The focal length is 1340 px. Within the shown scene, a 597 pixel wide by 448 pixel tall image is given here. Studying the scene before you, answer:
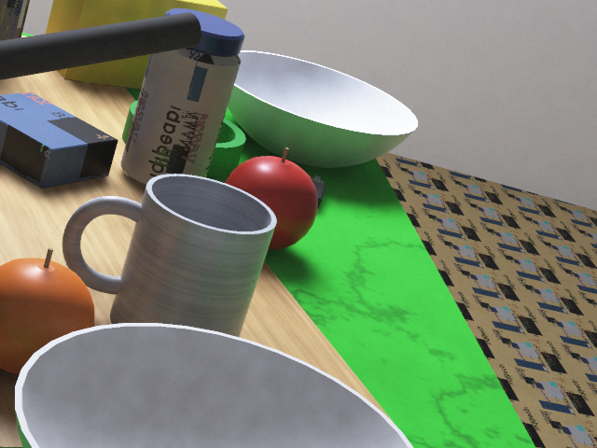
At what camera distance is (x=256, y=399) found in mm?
655

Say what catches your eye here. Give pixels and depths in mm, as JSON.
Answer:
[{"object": "box", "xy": [50, 143], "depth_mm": 886}, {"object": "jar", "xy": [184, 104], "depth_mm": 912}]

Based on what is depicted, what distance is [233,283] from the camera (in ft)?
2.352

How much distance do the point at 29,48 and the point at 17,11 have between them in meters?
0.319

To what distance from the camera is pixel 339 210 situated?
1028 mm

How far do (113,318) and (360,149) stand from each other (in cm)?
38.0

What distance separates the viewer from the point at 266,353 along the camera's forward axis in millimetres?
658

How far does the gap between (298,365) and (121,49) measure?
243 millimetres

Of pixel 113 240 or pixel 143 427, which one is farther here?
pixel 113 240

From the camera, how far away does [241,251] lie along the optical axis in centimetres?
70.9

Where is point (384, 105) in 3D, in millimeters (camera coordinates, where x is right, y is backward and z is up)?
(76, -1181, 104)

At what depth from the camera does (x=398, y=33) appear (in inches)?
164.57

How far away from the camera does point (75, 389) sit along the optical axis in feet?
2.004

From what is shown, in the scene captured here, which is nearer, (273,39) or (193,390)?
(193,390)

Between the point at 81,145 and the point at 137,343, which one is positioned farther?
the point at 81,145

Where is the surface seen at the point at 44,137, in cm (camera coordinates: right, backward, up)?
(-17.0, -89.2, 5.8)

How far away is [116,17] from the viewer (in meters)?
1.108

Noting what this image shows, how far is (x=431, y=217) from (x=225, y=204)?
10.259 ft
